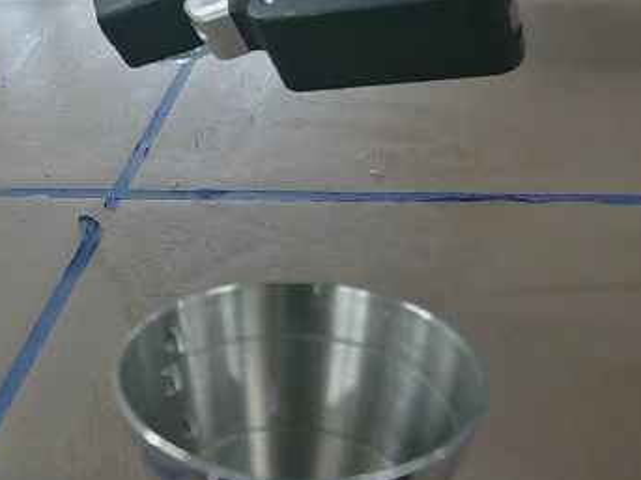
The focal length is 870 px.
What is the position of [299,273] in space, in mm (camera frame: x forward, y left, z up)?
(475, 11, -18)

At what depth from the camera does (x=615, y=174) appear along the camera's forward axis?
53.9cm

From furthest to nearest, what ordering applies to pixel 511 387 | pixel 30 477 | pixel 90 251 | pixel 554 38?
pixel 554 38
pixel 90 251
pixel 511 387
pixel 30 477

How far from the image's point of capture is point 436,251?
48.5cm

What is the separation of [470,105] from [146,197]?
9.35 inches

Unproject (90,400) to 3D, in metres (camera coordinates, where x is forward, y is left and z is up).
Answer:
(0.404, 0.108, -0.076)

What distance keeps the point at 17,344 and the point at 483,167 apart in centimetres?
29.9

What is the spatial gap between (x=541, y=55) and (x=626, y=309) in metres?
0.301

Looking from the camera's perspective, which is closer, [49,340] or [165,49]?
[165,49]

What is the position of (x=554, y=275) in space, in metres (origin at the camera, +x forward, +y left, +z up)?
(0.464, -0.119, -0.018)

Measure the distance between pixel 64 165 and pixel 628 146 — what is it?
36.9 cm

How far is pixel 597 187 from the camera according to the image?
1.734 ft

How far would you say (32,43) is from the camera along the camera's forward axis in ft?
2.552

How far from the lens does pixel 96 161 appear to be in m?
0.589

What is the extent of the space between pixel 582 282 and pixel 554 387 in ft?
0.257

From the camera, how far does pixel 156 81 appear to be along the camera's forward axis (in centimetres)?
69.3

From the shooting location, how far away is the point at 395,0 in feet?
0.616

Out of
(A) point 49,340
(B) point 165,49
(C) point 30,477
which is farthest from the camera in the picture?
(A) point 49,340

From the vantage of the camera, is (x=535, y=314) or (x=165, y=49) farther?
(x=535, y=314)

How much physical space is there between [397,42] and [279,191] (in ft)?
1.159

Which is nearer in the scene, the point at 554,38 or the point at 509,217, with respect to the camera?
the point at 509,217

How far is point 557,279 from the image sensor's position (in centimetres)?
46.1

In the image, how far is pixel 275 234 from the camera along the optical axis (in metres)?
0.506
